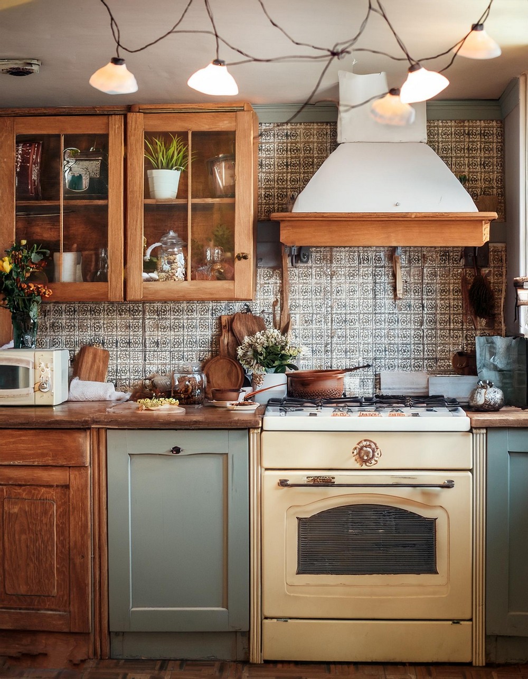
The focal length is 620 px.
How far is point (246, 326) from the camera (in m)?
2.906
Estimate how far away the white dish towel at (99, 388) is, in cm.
281.4
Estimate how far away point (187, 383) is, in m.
2.646
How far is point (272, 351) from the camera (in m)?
2.738
